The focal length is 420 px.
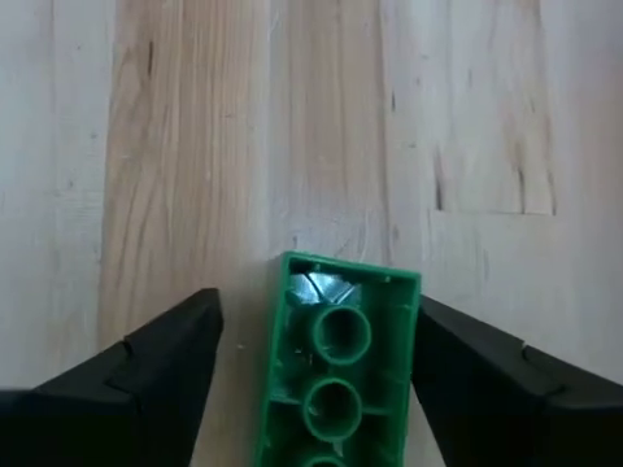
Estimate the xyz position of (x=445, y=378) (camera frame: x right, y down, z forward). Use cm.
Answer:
(2.6, 2.8, 8.5)

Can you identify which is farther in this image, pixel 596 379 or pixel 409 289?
pixel 409 289

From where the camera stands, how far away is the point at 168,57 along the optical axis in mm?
98

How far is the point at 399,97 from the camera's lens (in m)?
0.11

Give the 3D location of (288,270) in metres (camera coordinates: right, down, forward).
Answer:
(-0.005, 0.008, 0.093)

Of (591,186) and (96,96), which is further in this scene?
(591,186)

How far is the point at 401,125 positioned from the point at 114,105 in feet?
0.23

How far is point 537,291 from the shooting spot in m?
0.11

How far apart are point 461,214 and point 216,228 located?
6.2 centimetres

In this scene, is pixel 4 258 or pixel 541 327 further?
pixel 541 327

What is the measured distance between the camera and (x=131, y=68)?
96mm

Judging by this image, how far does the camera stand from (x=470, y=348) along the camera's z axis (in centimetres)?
7.7

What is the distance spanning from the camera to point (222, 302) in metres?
0.10

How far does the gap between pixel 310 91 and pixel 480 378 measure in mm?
74

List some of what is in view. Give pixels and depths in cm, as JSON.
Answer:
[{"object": "green block", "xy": [335, 363], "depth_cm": 8.8}]

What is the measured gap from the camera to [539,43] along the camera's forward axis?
12.1 centimetres

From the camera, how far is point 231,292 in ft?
0.32

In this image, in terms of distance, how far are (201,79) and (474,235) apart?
7.9 centimetres
